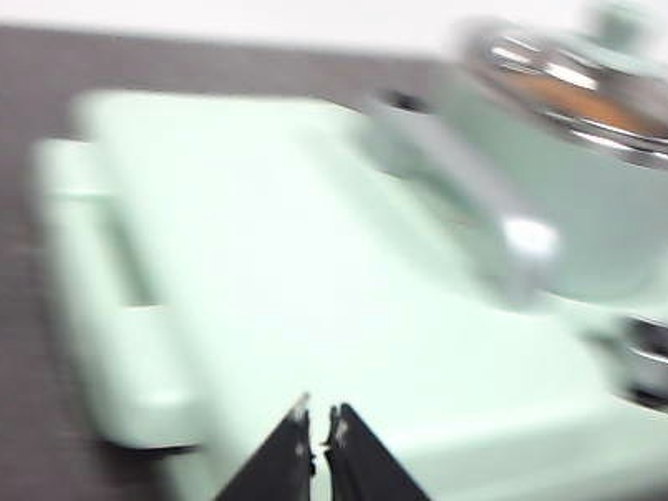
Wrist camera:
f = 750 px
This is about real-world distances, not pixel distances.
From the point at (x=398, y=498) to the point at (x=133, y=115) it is 12.8 inches.
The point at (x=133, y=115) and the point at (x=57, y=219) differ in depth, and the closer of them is the point at (x=57, y=219).
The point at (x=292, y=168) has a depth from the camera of 14.6 inches.
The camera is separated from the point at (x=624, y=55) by 15.2 inches.
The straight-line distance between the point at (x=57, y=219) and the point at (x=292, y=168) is 4.5 inches.
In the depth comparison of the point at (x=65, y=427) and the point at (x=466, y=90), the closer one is the point at (x=65, y=427).
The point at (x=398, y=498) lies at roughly 3.5 inches from the camera.
